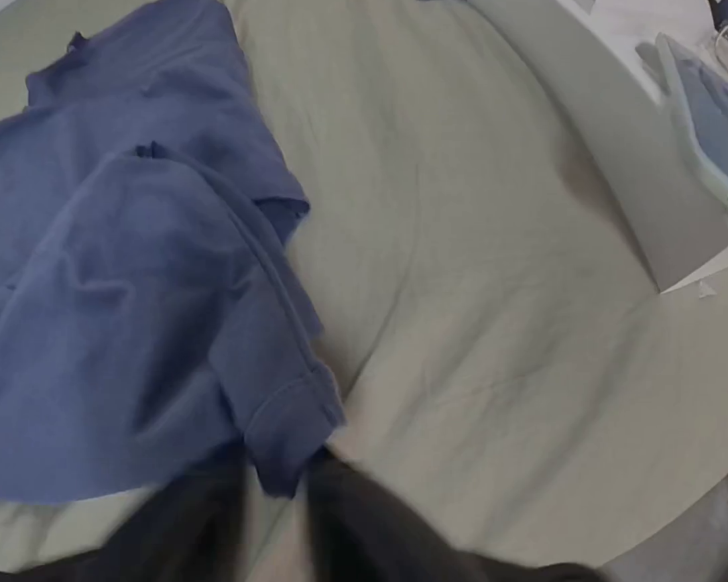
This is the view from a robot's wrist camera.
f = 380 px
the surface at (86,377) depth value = 14.1 cm
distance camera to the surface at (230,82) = 21.3 cm
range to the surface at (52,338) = 14.7 cm
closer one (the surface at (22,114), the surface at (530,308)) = the surface at (530,308)
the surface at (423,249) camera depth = 18.1 cm
